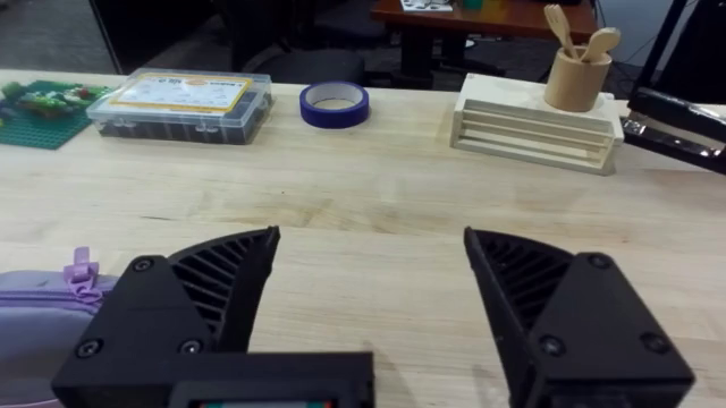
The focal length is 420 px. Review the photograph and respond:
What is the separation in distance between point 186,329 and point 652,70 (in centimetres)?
207.0

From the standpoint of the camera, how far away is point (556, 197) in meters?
0.451

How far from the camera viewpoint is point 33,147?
504mm

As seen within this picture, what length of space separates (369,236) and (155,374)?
0.306 metres

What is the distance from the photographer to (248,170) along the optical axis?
478mm

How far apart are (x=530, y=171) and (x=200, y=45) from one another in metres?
2.651

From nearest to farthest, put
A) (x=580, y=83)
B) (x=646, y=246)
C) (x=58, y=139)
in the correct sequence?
(x=646, y=246) → (x=580, y=83) → (x=58, y=139)

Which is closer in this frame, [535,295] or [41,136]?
[535,295]

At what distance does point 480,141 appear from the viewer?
1.690 feet

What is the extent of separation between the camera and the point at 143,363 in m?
0.102

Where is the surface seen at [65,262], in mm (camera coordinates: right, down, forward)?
(-269, 57, 368)

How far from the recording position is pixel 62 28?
2.635 m

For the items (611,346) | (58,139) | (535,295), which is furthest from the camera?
(58,139)

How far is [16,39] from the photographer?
102.27 inches

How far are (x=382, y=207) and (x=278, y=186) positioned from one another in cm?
11.8

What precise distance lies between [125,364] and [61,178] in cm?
45.9

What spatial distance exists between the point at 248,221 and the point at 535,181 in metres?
0.318

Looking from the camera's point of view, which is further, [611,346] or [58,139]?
[58,139]

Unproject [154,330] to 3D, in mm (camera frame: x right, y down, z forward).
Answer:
(-58, 36, 113)

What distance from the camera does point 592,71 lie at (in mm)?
457

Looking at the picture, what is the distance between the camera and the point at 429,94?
630 mm

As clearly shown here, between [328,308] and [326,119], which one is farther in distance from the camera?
[326,119]

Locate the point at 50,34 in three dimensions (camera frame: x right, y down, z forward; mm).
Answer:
(-2026, -1046, 2639)
